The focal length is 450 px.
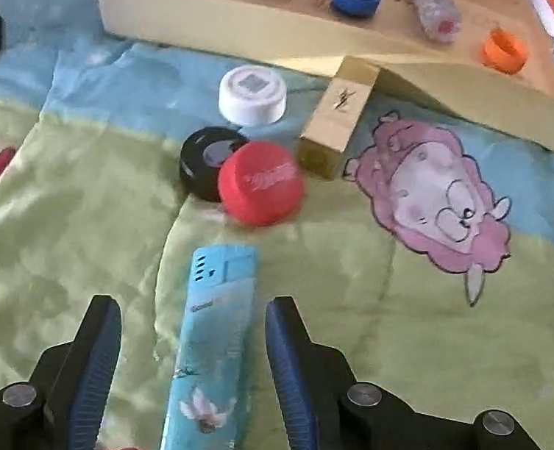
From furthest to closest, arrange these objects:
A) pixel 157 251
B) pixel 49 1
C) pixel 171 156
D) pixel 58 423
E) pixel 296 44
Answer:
pixel 49 1, pixel 296 44, pixel 171 156, pixel 157 251, pixel 58 423

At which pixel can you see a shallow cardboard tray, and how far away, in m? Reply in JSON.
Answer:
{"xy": [205, 22], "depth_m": 0.202}

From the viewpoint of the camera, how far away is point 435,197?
0.185 metres

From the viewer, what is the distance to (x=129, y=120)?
18.5 centimetres

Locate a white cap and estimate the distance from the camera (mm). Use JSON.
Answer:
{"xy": [253, 95], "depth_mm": 187}

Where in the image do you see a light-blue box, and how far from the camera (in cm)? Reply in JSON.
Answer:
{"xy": [207, 371], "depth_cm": 12.4}

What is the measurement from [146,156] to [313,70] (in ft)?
0.308

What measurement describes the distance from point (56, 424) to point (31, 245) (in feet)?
0.321

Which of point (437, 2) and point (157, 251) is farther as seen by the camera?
point (437, 2)

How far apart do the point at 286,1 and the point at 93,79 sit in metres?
0.129

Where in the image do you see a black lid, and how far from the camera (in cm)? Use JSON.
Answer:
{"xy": [207, 158], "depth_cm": 16.7}

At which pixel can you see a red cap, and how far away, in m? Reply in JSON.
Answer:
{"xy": [262, 183], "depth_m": 0.156}

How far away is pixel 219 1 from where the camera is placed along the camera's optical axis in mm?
190

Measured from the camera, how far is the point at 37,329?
0.435 ft

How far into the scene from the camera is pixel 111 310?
109 mm

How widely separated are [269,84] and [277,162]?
50mm

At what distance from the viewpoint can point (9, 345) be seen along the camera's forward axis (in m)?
0.127

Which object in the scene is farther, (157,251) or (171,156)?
(171,156)

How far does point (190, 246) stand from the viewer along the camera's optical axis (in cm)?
15.8

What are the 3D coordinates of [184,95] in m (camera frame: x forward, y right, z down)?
(0.198, -0.041, -0.059)

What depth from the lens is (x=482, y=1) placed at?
29.6 cm

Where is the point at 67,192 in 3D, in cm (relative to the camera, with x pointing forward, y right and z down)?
(16.2, -8.0, -1.2)

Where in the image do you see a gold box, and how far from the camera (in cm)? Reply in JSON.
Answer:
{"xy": [332, 129], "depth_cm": 17.6}
